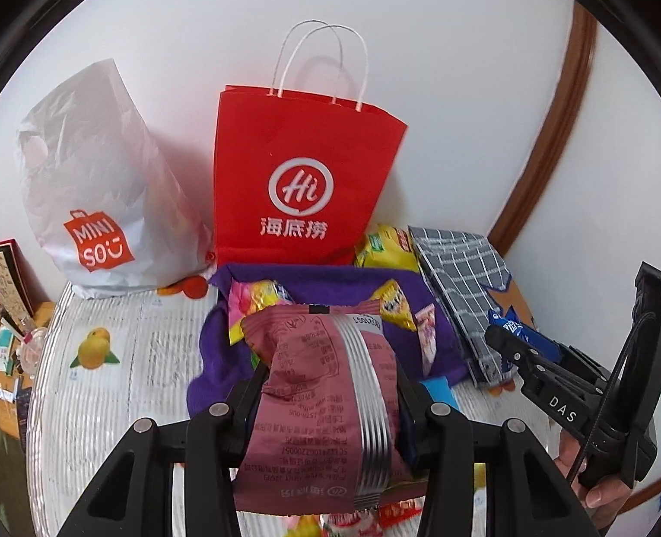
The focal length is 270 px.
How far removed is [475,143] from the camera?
1.522ft

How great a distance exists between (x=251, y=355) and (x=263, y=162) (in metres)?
0.234

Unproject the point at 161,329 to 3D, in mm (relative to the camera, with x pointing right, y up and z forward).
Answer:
(-222, -76, 292)

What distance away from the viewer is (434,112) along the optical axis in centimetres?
40.5

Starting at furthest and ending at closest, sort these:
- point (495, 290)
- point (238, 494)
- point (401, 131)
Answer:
point (495, 290)
point (401, 131)
point (238, 494)

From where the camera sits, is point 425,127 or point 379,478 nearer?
point 379,478

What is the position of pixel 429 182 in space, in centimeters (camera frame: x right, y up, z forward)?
(20.6, 18.4, 51.2)

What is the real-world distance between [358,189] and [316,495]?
0.344 metres

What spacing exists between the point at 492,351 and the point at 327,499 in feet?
1.344

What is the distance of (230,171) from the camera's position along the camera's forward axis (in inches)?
11.44

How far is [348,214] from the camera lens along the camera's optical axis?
14.90 inches

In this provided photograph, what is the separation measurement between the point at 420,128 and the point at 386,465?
1.662 feet

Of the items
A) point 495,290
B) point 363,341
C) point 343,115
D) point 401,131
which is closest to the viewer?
point 363,341

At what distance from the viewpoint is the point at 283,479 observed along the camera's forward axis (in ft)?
0.193

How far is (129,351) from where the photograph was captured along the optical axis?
254 mm

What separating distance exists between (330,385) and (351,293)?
13.44 inches

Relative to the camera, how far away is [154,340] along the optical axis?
27.9 centimetres

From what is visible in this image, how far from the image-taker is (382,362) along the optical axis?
0.094 meters

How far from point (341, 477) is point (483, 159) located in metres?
0.636

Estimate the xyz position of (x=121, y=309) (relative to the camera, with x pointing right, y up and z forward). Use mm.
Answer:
(-300, -51, 291)

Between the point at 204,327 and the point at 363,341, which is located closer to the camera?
the point at 363,341

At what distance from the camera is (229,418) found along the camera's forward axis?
0.069m

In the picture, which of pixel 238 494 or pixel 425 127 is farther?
pixel 425 127
